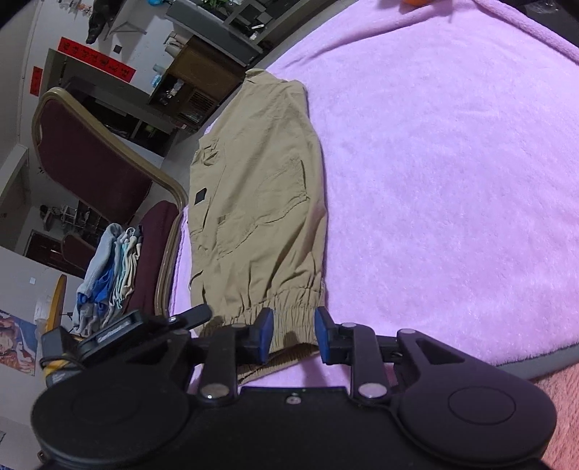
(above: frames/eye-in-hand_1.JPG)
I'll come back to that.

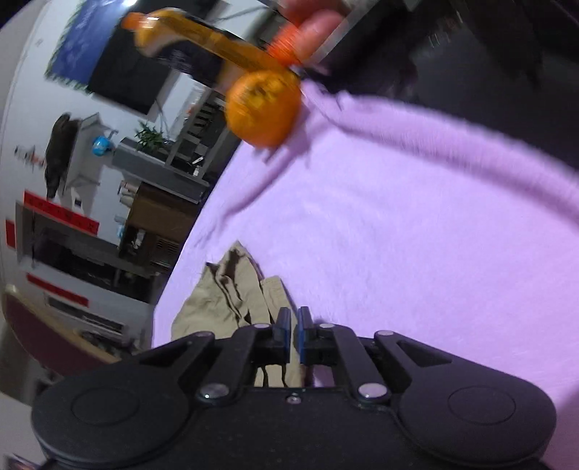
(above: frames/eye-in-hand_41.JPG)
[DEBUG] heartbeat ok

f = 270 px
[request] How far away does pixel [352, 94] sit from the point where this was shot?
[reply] 22.6cm
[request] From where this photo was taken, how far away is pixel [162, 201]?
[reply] 206.7cm
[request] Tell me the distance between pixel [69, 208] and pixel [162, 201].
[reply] 128.2cm
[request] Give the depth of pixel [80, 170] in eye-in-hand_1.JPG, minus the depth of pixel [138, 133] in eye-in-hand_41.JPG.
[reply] -133.7cm
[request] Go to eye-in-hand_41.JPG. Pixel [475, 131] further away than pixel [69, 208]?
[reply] No
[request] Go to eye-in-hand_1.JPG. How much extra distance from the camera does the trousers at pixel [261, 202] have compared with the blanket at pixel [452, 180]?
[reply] 9.5cm
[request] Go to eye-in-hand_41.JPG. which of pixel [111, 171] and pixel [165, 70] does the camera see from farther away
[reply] Pixel [111, 171]
